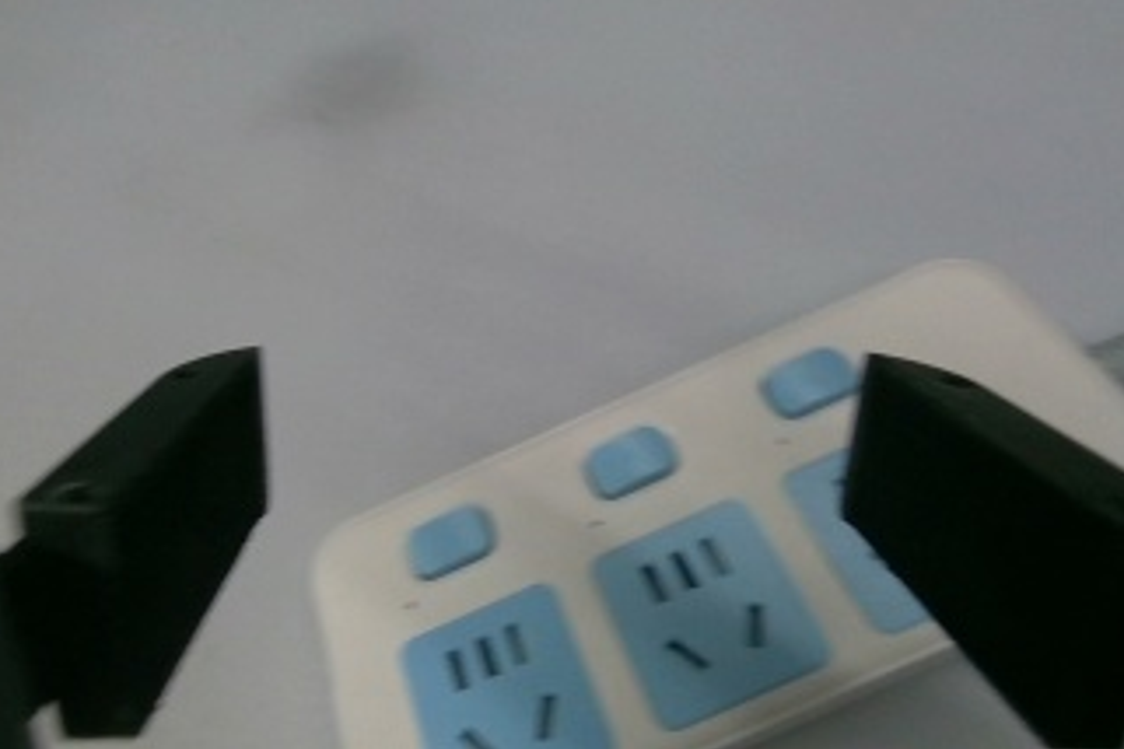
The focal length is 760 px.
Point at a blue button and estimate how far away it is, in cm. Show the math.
Location: (632, 463)
Edge pixels: (589, 483), (670, 442)
Size in the image = √((670 - 589)² + (483 - 442)²) = 91 px
Actual size ≈ 1.9 cm
Depth = focal length · actual size / size in the image = 760 · 1.9 / 91 = 15.9 cm
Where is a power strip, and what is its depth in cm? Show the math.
Location: (621, 593)
Edge pixels: (674, 379), (821, 708)
Size in the image = √((821 - 674)² + (708 - 379)²) = 360 px
Actual size ≈ 6.8 cm
Depth = focal length · actual size / size in the image = 760 · 6.8 / 360 = 14.4 cm
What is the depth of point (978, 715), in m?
0.144
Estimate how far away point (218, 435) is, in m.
0.083
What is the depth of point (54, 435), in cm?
24.6
